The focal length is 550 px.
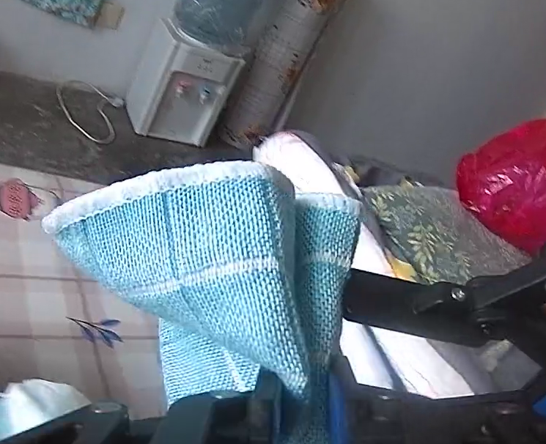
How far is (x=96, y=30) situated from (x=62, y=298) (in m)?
1.548

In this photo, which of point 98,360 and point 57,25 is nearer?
point 98,360

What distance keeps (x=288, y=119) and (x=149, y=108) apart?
0.636 metres

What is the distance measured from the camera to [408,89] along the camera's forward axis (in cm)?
232.7

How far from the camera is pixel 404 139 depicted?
98.40 inches

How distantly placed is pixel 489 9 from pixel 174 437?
2509 mm

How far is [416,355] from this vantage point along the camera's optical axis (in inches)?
21.20

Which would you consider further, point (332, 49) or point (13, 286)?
point (332, 49)

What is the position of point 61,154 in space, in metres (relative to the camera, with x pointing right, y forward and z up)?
(-0.624, 1.533, 0.201)

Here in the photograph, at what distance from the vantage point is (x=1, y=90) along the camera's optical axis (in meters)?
1.660

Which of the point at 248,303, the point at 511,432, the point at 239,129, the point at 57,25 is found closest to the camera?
the point at 511,432

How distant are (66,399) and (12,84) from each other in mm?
1732

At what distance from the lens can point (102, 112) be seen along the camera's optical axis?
1833 millimetres

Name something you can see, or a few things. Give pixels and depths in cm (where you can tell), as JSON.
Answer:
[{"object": "checked bed sheet", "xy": [5, 255], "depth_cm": 48.8}, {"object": "water dispenser", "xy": [188, 86]}, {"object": "teal woven cloth", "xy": [225, 269], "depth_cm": 12.2}, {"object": "red plastic bag", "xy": [533, 182], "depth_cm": 80.3}]

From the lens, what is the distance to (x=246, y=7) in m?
1.691

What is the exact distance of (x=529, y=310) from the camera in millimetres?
184

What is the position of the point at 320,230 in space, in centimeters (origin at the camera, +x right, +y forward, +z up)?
(1.2, 13.7, -0.2)

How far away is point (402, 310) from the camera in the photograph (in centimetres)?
20.3
